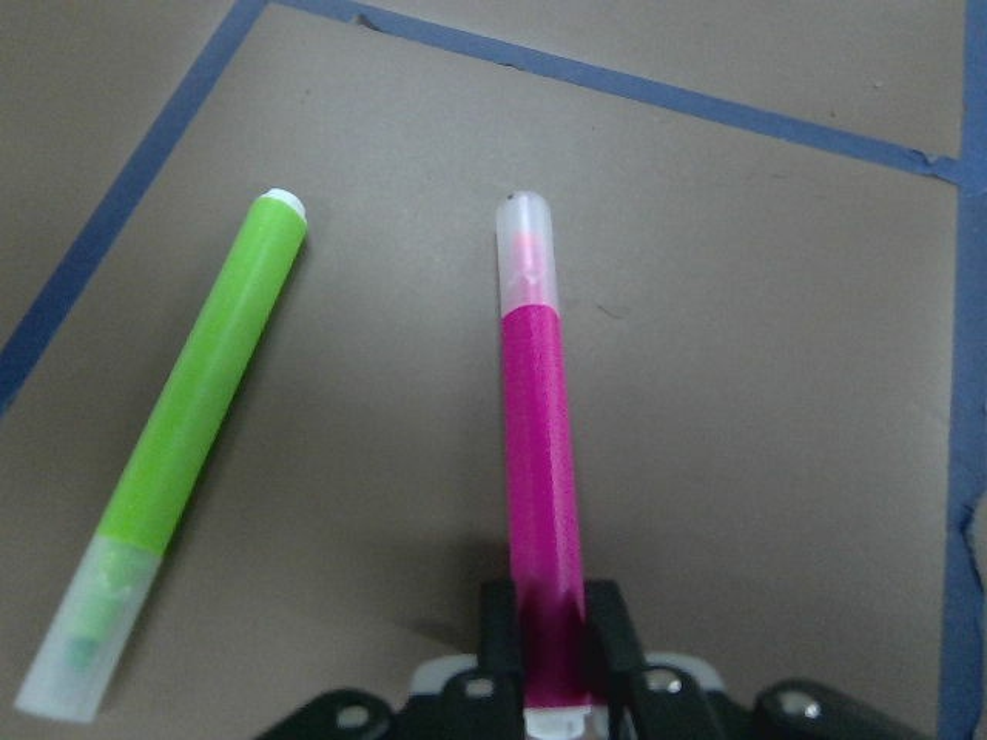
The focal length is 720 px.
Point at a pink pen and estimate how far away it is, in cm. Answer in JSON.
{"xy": [542, 492], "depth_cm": 15.9}
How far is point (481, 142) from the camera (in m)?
0.221
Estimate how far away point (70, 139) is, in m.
0.215
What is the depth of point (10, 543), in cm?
16.6
